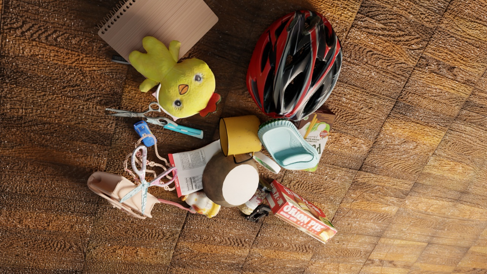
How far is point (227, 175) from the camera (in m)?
0.91
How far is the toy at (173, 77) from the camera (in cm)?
74.6
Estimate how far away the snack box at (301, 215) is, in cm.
106.7
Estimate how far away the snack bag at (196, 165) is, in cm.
94.2
